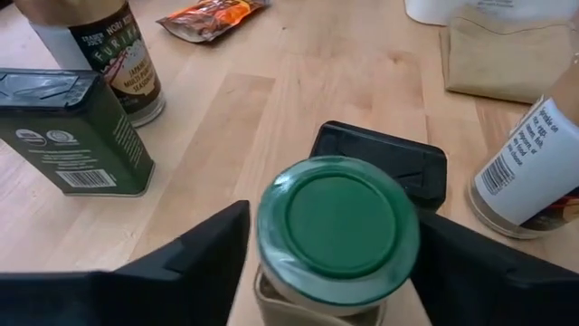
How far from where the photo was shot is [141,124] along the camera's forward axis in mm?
241

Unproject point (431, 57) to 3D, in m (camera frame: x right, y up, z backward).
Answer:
(0.151, 0.117, -0.314)

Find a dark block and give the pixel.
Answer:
(380, 163)

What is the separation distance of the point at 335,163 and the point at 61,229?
194 millimetres

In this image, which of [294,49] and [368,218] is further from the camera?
[294,49]

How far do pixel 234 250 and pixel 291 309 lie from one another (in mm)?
27

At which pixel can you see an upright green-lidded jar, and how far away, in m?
(336,230), 0.076 m

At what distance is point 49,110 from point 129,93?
0.08 meters

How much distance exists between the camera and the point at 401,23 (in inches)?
14.02

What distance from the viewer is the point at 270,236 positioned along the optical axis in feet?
0.25

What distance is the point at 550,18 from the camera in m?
0.32

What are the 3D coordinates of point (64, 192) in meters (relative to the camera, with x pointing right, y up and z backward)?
(-0.156, -0.018, -0.199)

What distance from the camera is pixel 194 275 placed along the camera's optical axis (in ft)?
0.20

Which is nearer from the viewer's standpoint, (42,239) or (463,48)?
(42,239)

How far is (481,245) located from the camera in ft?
0.22

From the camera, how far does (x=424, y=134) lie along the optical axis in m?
0.24

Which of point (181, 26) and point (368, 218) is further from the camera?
point (181, 26)

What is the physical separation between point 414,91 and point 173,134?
0.22 m

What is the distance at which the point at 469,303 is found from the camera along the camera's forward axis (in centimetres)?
6.6
